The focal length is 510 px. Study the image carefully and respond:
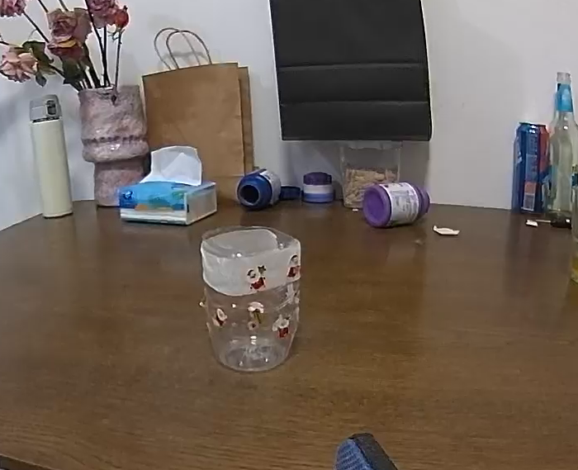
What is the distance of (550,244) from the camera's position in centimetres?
68.9

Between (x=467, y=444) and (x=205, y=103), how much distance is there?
0.79m

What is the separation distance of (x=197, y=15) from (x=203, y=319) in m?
0.71

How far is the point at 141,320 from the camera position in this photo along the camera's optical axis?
17.40 inches

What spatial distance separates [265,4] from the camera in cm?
90.4

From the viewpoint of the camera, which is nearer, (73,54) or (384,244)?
(384,244)

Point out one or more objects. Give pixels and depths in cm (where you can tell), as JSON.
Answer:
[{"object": "wooden table", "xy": [463, 399], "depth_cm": 32.5}, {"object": "clear printed cup", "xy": [250, 298]}]

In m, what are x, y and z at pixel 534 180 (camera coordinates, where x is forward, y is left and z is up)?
(0.868, -0.463, 0.110)

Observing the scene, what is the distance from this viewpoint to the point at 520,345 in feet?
1.30

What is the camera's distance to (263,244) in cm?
37.1

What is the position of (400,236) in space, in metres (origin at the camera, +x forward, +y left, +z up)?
(0.716, -0.159, 0.000)

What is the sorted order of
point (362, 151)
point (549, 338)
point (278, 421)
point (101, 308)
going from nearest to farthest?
point (278, 421)
point (549, 338)
point (101, 308)
point (362, 151)

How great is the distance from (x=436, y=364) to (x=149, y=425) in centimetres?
21.6

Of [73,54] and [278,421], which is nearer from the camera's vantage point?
[278,421]

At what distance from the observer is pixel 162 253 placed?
64.7cm

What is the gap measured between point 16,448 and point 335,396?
21.1 centimetres

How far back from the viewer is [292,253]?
34.5 centimetres

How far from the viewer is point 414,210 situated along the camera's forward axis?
2.483 feet
